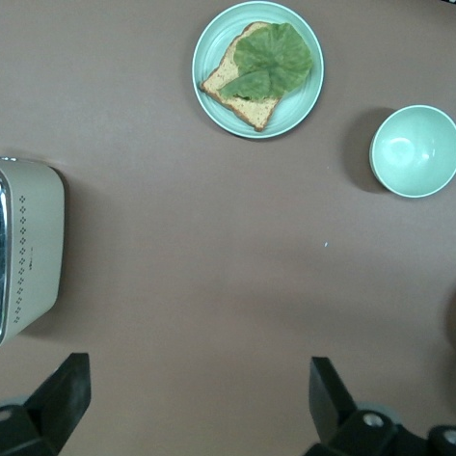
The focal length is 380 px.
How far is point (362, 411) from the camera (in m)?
0.113
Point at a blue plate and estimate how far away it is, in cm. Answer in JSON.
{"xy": [230, 23], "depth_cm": 56.3}
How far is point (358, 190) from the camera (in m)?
0.606
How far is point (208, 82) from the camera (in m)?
0.564
